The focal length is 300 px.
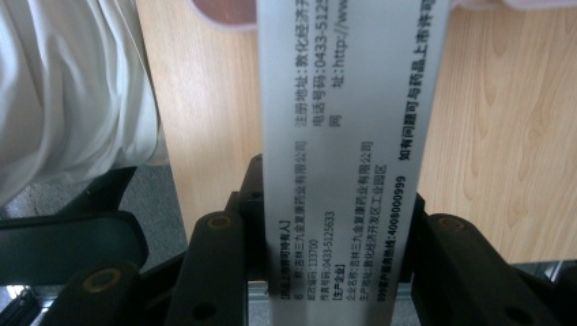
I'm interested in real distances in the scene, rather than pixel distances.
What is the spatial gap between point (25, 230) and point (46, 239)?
0.024 metres

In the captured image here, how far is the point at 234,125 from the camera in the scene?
12.30 inches

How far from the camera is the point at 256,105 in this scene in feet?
1.000

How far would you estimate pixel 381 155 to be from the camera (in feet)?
0.207

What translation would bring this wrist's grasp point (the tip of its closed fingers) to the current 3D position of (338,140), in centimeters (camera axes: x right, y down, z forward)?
(0.2, -1.1, -5.0)

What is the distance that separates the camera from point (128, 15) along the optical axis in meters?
0.275

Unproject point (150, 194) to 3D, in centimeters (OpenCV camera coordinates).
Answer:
(-47.0, 11.0, 100.7)

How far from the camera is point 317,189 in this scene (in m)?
0.067

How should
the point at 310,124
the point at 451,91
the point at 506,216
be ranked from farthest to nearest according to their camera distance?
the point at 506,216, the point at 451,91, the point at 310,124

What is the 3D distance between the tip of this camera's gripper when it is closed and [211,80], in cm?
21.8

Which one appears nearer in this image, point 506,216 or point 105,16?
point 105,16

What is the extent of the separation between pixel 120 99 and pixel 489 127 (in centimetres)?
40.4

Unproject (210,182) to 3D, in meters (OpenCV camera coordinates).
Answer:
(-0.088, 0.023, 0.337)

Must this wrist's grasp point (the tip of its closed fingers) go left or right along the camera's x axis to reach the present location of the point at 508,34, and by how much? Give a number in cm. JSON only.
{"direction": "right", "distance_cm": 20.8}

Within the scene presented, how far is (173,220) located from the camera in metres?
1.061

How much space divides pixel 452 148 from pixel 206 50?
11.25 inches

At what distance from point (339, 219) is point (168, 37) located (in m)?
0.274

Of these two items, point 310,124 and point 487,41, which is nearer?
point 310,124

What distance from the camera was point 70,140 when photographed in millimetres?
321

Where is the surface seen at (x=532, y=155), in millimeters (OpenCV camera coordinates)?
(287, -8, 344)

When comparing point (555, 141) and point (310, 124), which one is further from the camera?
point (555, 141)

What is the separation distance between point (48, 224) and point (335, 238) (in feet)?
1.278

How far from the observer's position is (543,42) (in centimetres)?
29.4

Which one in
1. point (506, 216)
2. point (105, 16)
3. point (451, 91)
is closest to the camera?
point (105, 16)

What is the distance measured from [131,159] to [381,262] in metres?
0.396

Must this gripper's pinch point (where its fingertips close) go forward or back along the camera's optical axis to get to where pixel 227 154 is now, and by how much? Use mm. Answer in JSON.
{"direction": "forward", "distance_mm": 212}

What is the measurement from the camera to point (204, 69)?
0.949 ft
